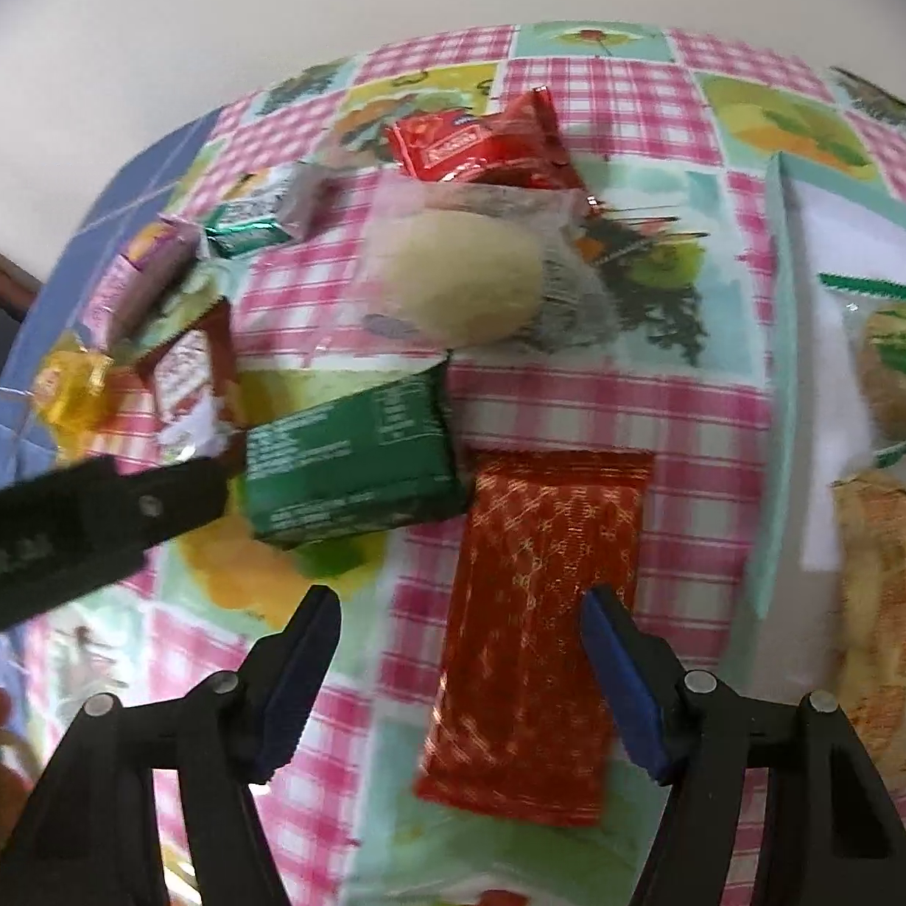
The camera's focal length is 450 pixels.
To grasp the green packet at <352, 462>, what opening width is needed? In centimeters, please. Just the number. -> 4.5
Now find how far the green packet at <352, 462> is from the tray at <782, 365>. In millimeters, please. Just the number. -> 147
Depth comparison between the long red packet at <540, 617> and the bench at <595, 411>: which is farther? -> bench
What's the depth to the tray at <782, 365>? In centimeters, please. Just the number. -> 12.1
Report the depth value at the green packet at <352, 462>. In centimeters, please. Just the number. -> 13.8
